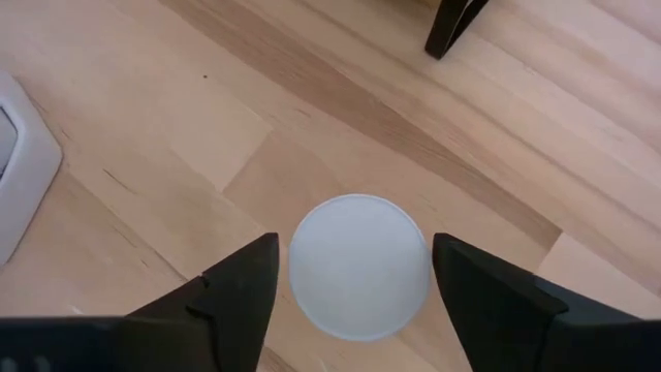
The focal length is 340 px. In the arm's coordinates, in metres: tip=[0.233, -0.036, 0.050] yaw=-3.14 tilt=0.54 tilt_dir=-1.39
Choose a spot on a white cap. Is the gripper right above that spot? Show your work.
White cap: pixel (358, 253)
Where the gripper would land: (360, 245)
Error right in the picture ≈ -0.001 m
Error up in the picture ≈ -0.003 m
Picture right, in the arm's axes = (cos(yaw), sin(yaw)) = (cos(-3.14), sin(-3.14)) = (-1.000, -0.002)
Picture up, in the arm's axes = (-sin(yaw), cos(yaw)) = (0.002, -1.000)
Move = error right × picture right + error up × picture up = -0.001 × (-1.000, -0.002) + (-0.003) × (0.002, -1.000) = (0.001, 0.003) m
New position = tip + move = (0.233, -0.036) + (0.001, 0.003) = (0.234, -0.033) m
Length of the move = √(0.001² + 0.003²) = 0.003 m
Lined up (within 0.02 m)? 0.003 < 0.02, so yes
